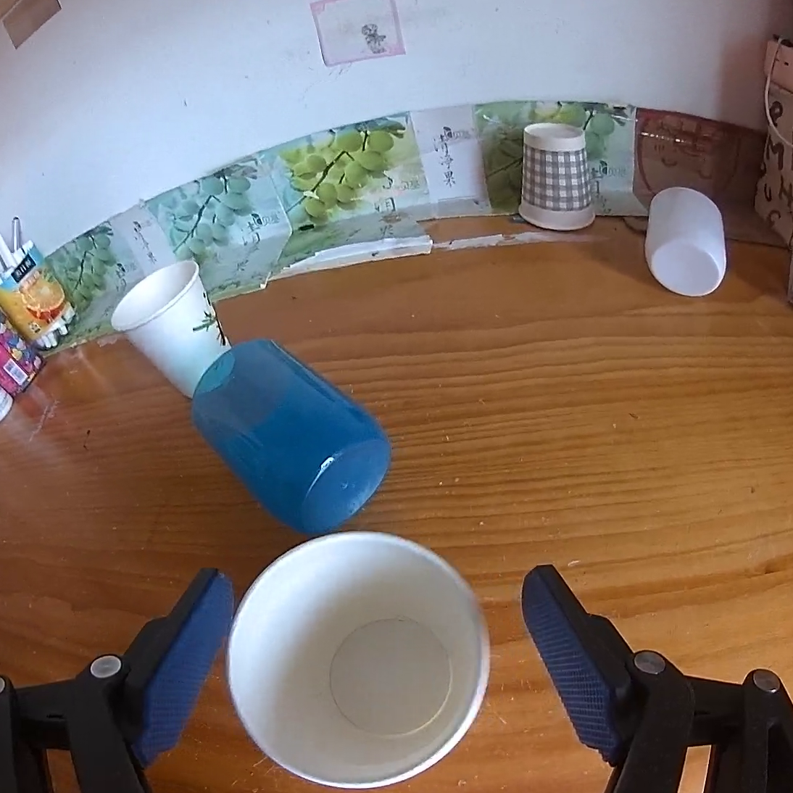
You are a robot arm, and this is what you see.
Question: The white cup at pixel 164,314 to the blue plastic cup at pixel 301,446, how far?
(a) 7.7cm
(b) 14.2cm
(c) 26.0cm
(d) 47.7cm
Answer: (b)

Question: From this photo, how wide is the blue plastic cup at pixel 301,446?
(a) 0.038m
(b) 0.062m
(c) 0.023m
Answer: (b)

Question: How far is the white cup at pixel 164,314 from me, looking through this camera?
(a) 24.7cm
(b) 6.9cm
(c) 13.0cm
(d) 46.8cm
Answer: (a)

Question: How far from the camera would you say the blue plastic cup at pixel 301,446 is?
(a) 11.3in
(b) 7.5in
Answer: (b)

